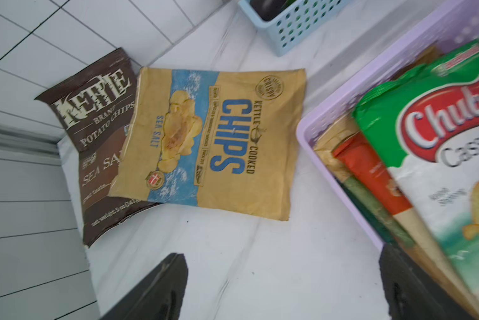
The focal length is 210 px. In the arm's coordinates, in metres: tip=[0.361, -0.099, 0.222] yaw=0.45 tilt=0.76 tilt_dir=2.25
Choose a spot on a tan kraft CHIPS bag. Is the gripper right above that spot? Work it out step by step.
Tan kraft CHIPS bag: pixel (219, 136)
Where the gripper would land: (303, 220)
Gap right in the picture: about -0.119 m
Gap up in the picture: about 0.113 m
Picture right, in the arm's axes = (cos(yaw), sin(yaw)) = (cos(0.45), sin(0.45)) = (0.900, 0.435)
Picture up, in the arm's axes = (-sin(yaw), cos(yaw)) = (-0.435, 0.900)
Move = gap right * picture right + gap up * picture up = -0.119 * (0.900, 0.435) + 0.113 * (-0.435, 0.900) = (-0.156, 0.050) m
New position = tip + move = (0.361, -0.099) + (-0.156, 0.050) = (0.205, -0.049) m
Distance to move = sqrt((-0.156)^2 + 0.050^2) = 0.164 m
Lined up (within 0.02 m)? 0.164 >= 0.02, so no
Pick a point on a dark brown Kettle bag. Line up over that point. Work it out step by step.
Dark brown Kettle bag: pixel (98, 107)
Where the gripper would land: (303, 220)
Gap right in the picture: about -0.366 m
Gap up in the picture: about 0.183 m
Picture right, in the arm's axes = (cos(yaw), sin(yaw)) = (cos(0.45), sin(0.45)) = (0.900, 0.435)
Picture up, in the arm's axes = (-sin(yaw), cos(yaw)) = (-0.435, 0.900)
Move = gap right * picture right + gap up * picture up = -0.366 * (0.900, 0.435) + 0.183 * (-0.435, 0.900) = (-0.409, 0.005) m
New position = tip + move = (0.361, -0.099) + (-0.409, 0.005) = (-0.048, -0.094) m
Distance to move = sqrt((-0.409)^2 + 0.005^2) = 0.409 m
Lined up already (within 0.02 m)? 0.409 >= 0.02, so no
